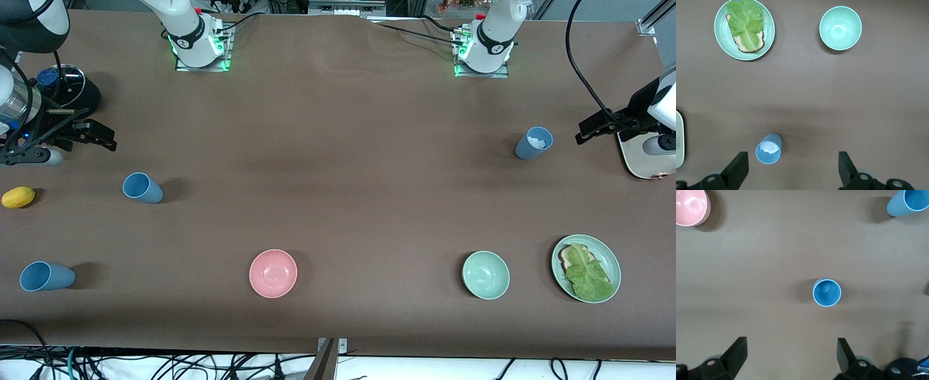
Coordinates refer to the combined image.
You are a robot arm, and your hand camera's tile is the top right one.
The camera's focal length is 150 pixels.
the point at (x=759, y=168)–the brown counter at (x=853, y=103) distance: 17.5 inches
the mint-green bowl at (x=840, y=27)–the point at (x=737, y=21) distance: 13.3 inches
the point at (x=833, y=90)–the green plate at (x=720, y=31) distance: 17.2 inches
